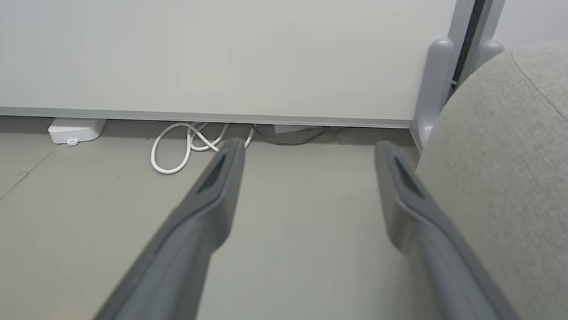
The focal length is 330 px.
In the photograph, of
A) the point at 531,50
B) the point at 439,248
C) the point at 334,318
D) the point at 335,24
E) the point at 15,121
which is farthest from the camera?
the point at 15,121

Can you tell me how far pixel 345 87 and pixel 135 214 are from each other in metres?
0.421

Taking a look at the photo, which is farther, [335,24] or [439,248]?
[335,24]

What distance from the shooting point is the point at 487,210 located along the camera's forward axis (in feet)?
0.668

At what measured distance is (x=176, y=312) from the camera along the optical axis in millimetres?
66

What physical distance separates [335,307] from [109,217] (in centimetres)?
39.1

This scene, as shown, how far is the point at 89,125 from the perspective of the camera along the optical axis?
72.6 cm

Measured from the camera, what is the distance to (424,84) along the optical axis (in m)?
0.564

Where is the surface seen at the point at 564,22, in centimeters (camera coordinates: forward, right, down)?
(46.5, 44.6, -21.7)

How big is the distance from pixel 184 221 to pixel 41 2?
653mm

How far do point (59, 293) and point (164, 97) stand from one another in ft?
1.147

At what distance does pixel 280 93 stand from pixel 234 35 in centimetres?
13.1

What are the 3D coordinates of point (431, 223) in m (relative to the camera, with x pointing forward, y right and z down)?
(0.075, 0.034, 0.015)

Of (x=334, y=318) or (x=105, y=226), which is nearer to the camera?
(x=334, y=318)

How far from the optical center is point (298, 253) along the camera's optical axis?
1.672ft

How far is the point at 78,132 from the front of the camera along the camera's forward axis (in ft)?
2.365

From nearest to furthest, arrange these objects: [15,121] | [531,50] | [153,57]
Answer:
1. [531,50]
2. [153,57]
3. [15,121]

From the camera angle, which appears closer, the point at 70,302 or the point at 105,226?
the point at 70,302

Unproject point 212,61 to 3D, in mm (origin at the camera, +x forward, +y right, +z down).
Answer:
(583, -126, -173)

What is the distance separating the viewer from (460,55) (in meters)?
0.538

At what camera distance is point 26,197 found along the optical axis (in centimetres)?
61.4

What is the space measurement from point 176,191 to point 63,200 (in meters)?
0.190

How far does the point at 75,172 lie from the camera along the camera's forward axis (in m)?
0.658
